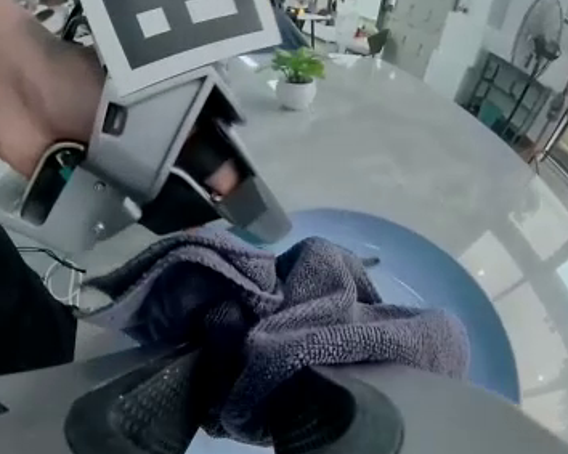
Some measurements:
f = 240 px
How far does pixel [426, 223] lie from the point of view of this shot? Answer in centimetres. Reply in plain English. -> Maybe 25.0 centimeters.
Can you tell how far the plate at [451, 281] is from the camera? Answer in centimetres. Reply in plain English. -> Its depth is about 17.3 centimeters.
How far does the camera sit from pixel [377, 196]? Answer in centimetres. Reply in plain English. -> It's about 26.5 centimeters away.
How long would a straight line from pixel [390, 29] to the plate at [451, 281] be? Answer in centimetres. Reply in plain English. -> Roughly 386.6 centimeters.
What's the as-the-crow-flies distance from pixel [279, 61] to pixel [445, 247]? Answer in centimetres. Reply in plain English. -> About 31.5 centimeters apart.
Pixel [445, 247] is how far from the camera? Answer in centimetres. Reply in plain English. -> Approximately 23.5 centimeters.
